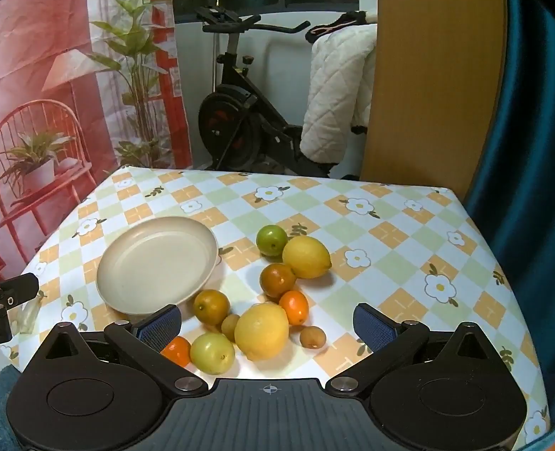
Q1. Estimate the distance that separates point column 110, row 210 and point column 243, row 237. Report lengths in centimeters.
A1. 33.4cm

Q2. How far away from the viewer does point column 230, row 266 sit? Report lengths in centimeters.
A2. 39.0cm

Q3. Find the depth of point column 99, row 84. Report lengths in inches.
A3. 30.7in

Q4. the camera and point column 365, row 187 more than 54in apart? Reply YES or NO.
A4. NO

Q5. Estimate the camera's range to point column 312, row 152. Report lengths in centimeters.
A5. 93.3cm

